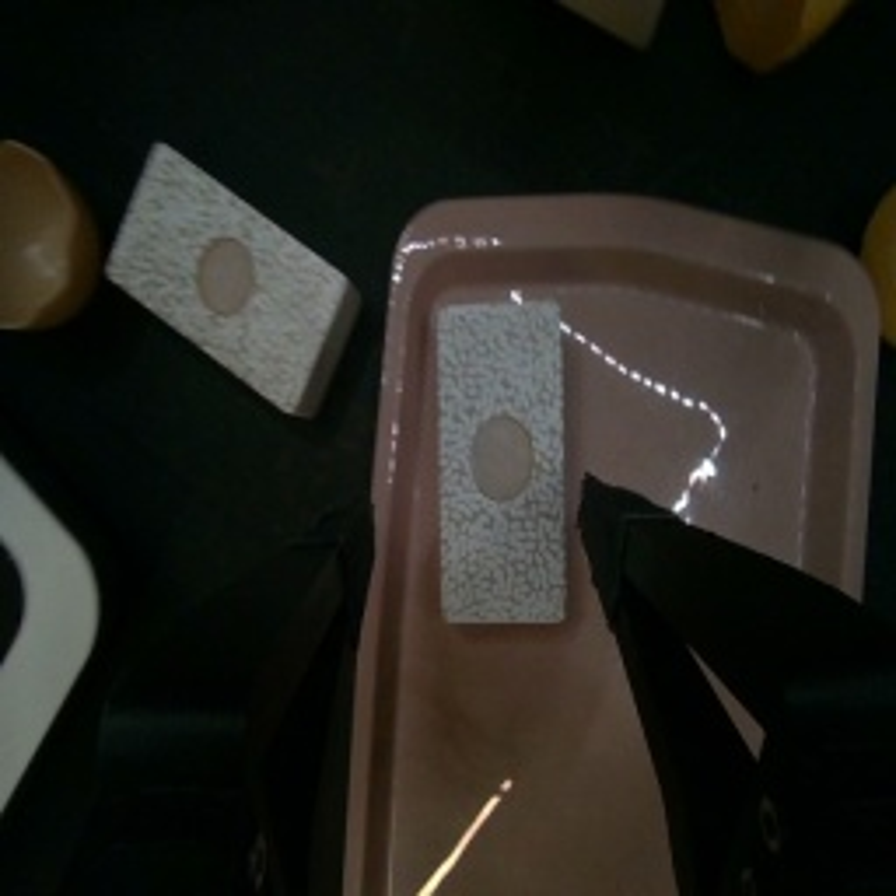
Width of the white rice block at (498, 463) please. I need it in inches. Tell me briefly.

Something like 1.3 inches.

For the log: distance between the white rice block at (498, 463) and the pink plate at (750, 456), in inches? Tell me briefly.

Approximately 3.2 inches.

